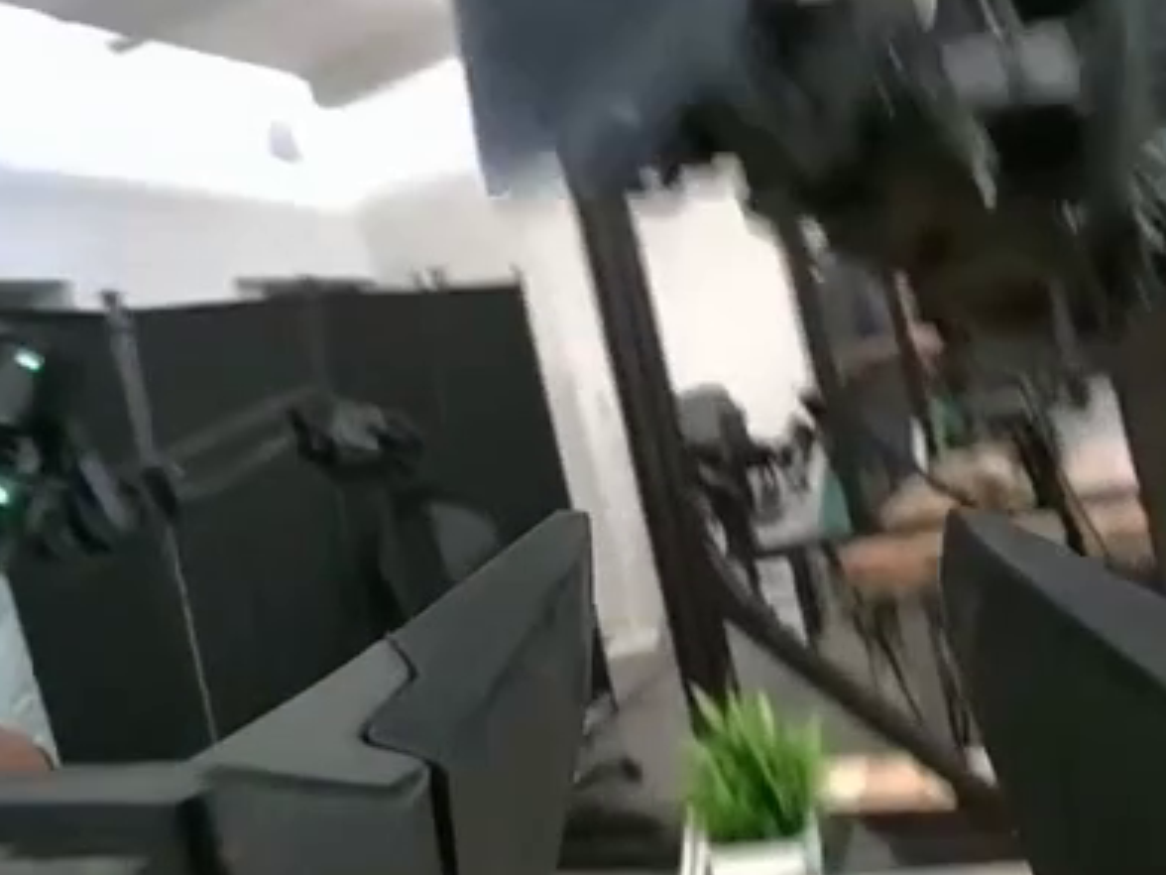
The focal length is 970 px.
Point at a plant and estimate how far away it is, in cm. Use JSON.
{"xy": [754, 775], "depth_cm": 66.0}
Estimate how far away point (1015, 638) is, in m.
0.087
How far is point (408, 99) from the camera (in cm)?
423.8
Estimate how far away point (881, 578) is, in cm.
178.5
